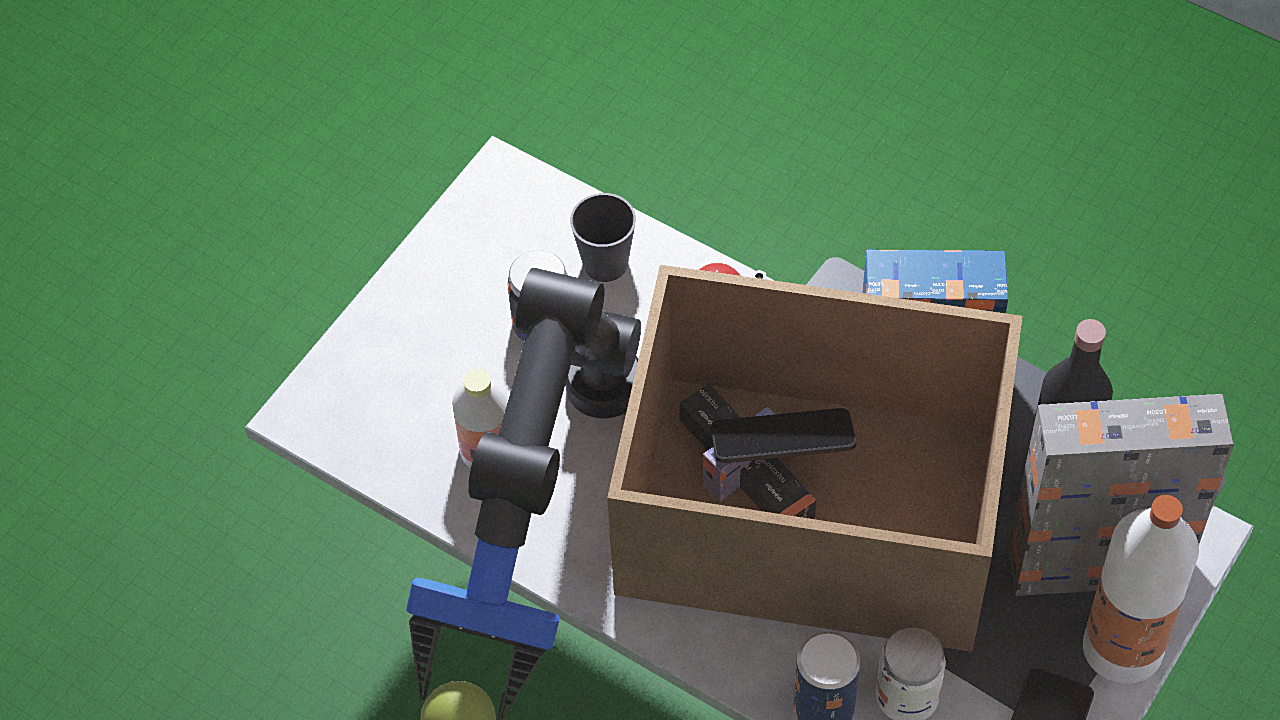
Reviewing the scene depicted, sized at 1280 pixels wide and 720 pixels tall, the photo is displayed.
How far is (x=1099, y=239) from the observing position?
152.47 inches

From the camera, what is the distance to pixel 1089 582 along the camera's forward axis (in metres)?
2.744

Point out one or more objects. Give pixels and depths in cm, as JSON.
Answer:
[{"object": "bottle", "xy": [477, 410], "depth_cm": 277.2}, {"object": "box", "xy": [1110, 481], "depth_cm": 255.5}]

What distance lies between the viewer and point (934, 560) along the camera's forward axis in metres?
2.570

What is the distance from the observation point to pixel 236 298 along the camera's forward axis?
3.851m

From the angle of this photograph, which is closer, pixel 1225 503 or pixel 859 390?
pixel 859 390

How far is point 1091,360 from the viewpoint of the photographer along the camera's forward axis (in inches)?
102.81

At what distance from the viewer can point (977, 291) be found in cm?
273.7

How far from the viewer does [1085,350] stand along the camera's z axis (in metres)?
2.596

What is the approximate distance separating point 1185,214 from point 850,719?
1.501 metres

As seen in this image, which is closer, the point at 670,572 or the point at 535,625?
the point at 535,625

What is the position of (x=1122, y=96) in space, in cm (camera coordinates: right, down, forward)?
(78.0, -42.6, 402.4)

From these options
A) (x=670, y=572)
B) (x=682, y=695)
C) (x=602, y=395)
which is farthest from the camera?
(x=682, y=695)

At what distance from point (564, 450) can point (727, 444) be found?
219 millimetres

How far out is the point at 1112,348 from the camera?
3764 millimetres

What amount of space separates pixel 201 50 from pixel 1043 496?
2.031 meters

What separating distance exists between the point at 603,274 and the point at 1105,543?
0.698 meters

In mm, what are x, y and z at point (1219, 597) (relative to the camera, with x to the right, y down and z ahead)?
(822, 337, 3534)
